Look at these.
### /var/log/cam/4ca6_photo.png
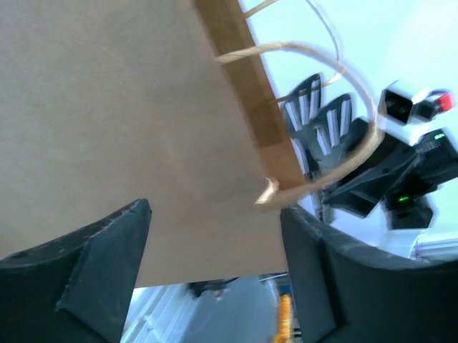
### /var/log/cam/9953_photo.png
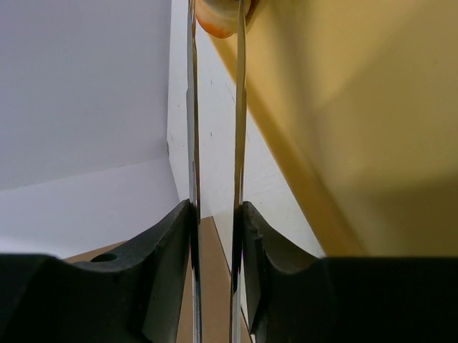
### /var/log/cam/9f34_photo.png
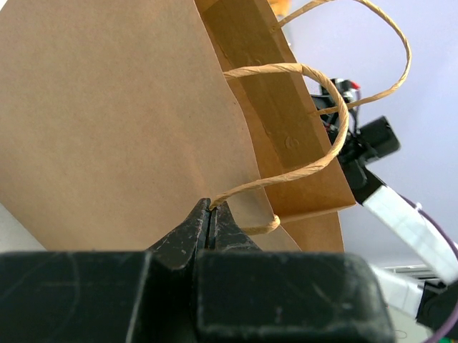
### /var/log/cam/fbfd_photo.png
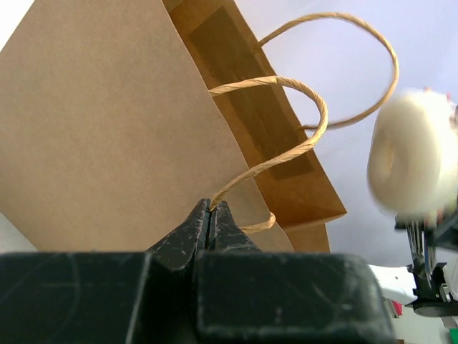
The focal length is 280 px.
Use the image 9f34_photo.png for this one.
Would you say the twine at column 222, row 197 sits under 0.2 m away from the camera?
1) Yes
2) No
1)
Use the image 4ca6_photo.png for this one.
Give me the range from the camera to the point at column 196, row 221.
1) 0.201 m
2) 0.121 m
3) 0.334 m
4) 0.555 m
1)
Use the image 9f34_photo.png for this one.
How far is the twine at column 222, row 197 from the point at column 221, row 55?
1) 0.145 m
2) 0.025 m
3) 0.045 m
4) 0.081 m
1)
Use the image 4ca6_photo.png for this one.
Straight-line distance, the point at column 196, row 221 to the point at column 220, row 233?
0.020 m
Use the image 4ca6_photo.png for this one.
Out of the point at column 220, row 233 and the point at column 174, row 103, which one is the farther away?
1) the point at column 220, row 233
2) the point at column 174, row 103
1)
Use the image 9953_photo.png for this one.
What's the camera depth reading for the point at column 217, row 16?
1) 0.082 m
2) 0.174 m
2)
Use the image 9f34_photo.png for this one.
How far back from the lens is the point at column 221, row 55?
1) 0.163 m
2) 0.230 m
2)
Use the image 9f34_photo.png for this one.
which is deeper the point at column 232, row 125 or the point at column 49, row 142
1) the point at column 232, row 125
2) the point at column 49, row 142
2)
